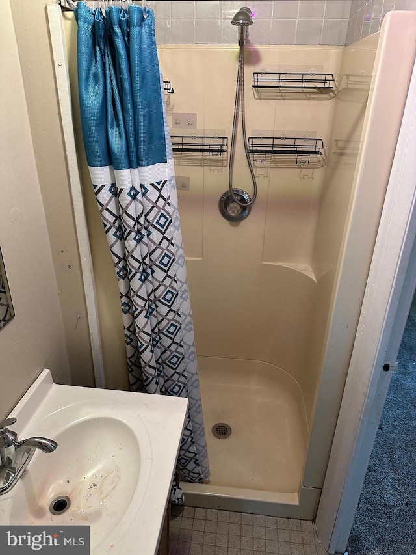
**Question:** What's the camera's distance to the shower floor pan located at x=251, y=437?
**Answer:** Along the camera's viewing axis, the shower floor pan located at x=251, y=437 is 2.02m out.

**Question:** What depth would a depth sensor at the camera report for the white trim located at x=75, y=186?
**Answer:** In camera coordinates, the white trim located at x=75, y=186 has a depth of 1.33m.

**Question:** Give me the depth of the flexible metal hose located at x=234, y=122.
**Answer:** The depth of the flexible metal hose located at x=234, y=122 is 1.98m.

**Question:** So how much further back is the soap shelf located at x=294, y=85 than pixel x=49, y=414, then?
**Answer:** Depth-wise, the soap shelf located at x=294, y=85 exceeds pixel x=49, y=414 by 0.59m.

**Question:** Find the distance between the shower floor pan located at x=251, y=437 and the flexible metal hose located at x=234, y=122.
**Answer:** A string stretched from the shower floor pan located at x=251, y=437 to the flexible metal hose located at x=234, y=122 would measure 1.26m.

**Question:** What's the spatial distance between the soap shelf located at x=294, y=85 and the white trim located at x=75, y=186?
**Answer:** The soap shelf located at x=294, y=85 and the white trim located at x=75, y=186 sit about 1.02m from each other.

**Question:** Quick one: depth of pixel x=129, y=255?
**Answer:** The depth of pixel x=129, y=255 is 1.36m.

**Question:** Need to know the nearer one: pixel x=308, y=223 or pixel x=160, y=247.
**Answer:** Between pixel x=308, y=223 and pixel x=160, y=247, the lens is nearest to pixel x=160, y=247.

